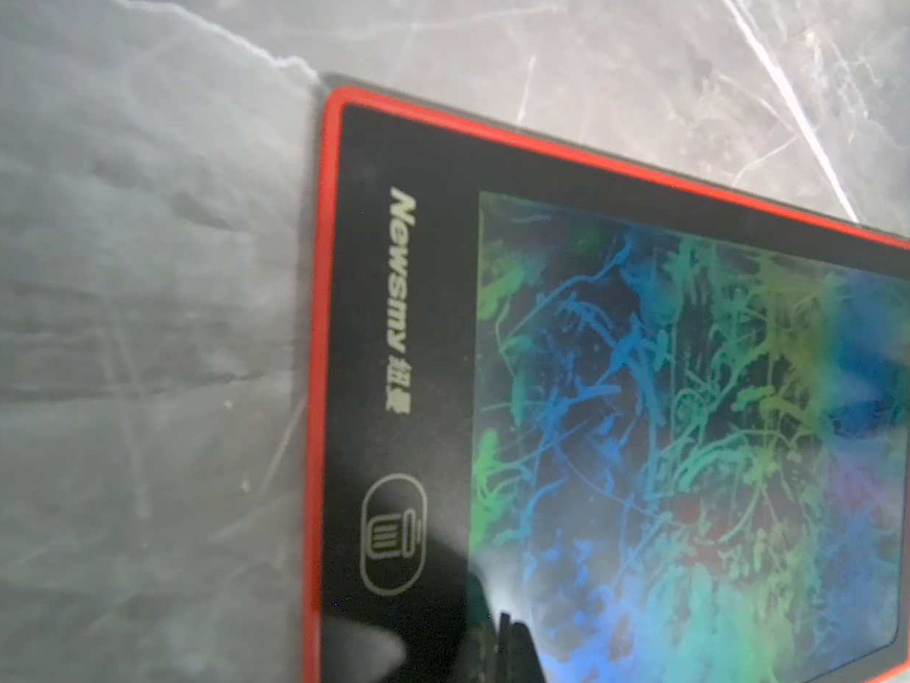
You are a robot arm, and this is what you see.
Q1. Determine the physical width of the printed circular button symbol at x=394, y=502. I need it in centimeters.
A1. 1.1cm

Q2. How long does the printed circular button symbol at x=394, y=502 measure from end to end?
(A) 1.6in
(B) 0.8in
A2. B

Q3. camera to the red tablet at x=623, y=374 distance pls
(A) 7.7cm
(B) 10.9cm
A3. B

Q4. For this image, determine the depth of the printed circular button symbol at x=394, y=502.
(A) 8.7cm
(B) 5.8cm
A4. A

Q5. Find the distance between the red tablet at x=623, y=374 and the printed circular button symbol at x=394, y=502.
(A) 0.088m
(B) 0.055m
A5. B

